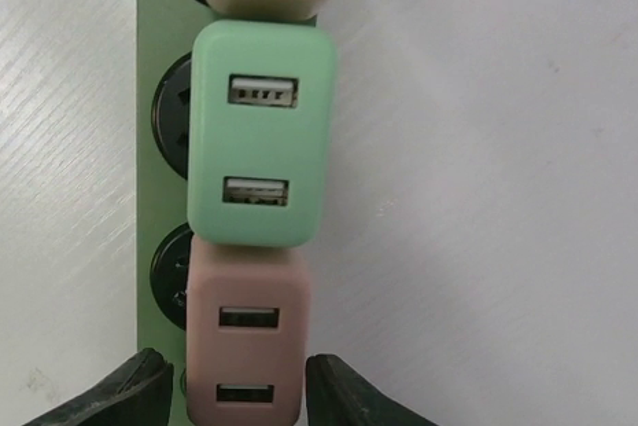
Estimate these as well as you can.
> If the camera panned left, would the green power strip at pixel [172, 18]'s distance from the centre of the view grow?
No
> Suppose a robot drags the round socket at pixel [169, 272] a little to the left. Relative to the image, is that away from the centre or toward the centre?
Away from the centre
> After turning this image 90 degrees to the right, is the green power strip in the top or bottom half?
Top
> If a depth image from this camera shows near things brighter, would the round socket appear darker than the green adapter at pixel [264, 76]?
Yes
